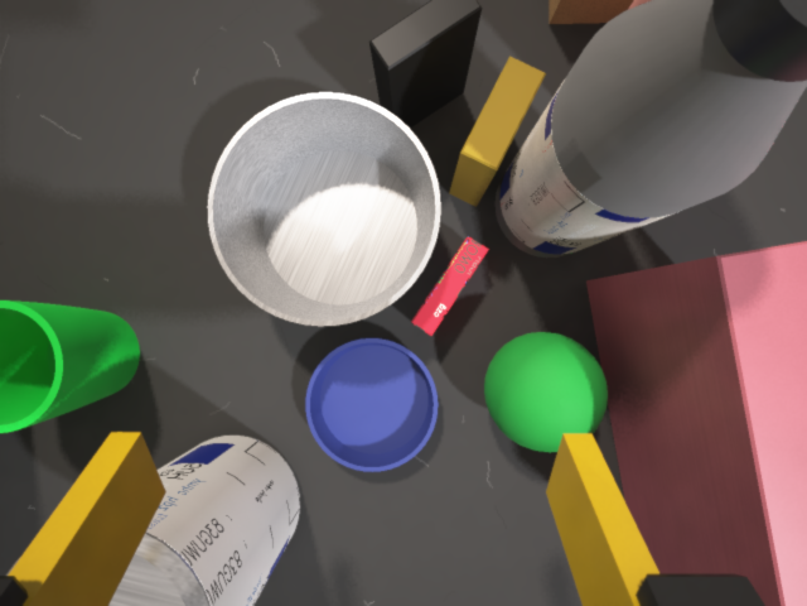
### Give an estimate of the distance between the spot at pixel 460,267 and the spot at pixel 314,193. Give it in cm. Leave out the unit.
9.0

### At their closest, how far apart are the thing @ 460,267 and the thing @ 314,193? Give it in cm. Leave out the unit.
1.2

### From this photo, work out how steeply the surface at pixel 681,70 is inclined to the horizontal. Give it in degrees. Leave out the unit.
64

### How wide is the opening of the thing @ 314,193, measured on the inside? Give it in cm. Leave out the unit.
10.0

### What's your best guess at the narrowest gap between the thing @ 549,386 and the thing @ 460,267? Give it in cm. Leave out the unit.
3.1

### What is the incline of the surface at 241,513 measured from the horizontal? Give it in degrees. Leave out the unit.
90

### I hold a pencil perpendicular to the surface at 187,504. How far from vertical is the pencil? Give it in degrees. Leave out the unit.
90

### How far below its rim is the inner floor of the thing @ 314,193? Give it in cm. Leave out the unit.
4.3

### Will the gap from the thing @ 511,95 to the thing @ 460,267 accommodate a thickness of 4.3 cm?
no

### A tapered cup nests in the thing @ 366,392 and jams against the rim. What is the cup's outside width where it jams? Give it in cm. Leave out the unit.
6.4

